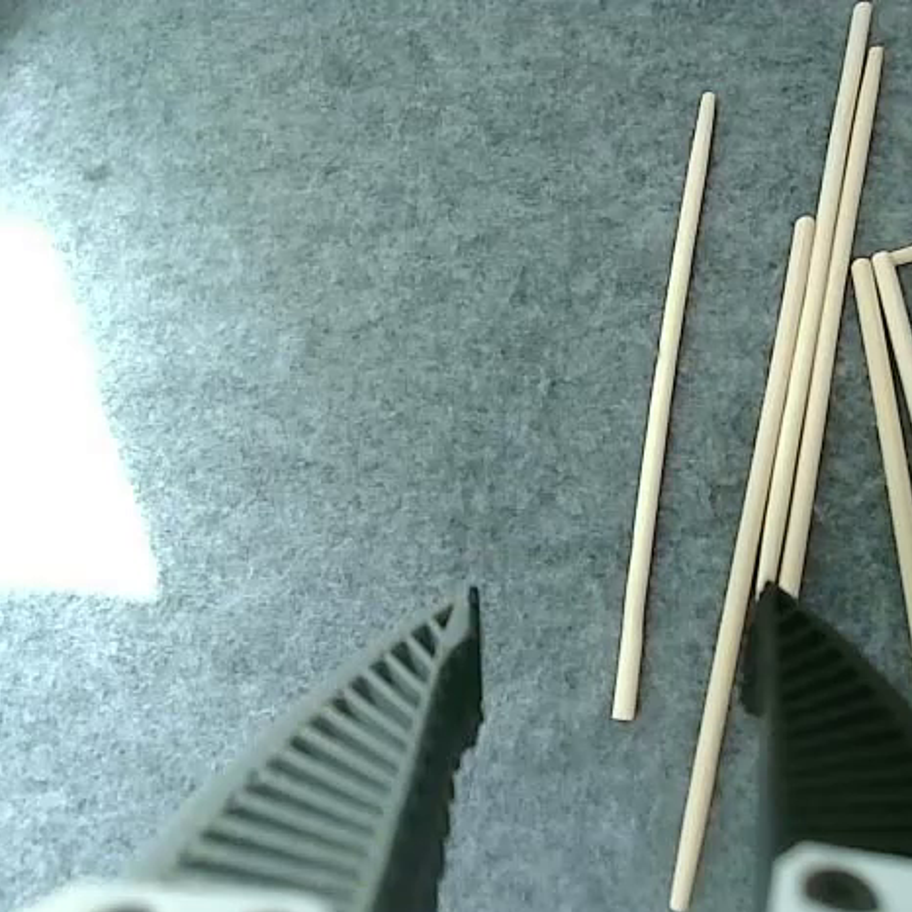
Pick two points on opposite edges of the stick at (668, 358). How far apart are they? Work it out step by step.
Actual size ≈ 19.4 cm
Endpoints: (621, 720), (703, 95)
Apparent size = √((703 − 621)² + (720 − 95)²) = 630 px
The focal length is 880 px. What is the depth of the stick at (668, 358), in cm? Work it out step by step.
Depth = focal length × actual size ÷ apparent size = 880 × 19.4 ÷ 630 = 27.1 cm
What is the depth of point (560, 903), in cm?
22.6
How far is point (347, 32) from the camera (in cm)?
31.4
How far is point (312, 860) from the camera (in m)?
0.08
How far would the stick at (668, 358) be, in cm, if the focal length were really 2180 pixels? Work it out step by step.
Depth = focal length × actual size ÷ apparent size = 2180 × 19.4 ÷ 630 = 67.1 cm
